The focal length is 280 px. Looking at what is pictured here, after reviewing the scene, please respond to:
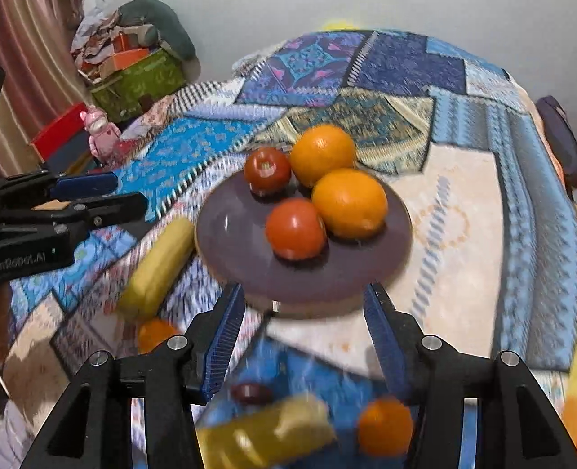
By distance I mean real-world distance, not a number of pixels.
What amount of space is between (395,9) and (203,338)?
1406 mm

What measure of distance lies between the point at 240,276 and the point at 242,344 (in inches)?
2.05

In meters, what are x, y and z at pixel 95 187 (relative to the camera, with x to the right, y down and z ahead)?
(-0.149, -0.034, 0.173)

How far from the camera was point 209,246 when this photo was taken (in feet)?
0.746

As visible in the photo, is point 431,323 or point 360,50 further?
point 360,50

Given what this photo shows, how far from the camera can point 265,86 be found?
48.5 cm

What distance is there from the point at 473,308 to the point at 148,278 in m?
0.254

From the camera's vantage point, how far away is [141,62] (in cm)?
113.7

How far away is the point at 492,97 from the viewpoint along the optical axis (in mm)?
328

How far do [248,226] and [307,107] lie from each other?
0.271 m

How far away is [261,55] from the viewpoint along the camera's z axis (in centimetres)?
59.8

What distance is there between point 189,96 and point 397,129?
31.23 inches

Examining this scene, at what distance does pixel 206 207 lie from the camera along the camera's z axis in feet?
0.849

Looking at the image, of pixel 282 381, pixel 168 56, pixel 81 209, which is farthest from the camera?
pixel 168 56

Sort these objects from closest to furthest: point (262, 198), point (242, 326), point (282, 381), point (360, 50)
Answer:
point (282, 381) < point (242, 326) < point (262, 198) < point (360, 50)

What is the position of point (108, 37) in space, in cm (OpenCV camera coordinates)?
(-111.8, -116.1, 109.4)

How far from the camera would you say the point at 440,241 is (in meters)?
0.214

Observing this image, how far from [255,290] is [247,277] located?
0.060 ft

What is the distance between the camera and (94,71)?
3.651 feet

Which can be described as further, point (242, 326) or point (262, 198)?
point (262, 198)

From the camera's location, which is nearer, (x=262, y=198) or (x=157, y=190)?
(x=262, y=198)

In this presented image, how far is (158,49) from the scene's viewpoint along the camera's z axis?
3.962ft

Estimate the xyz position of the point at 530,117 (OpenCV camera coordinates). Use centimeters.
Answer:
(39.5, -18.8, 29.3)
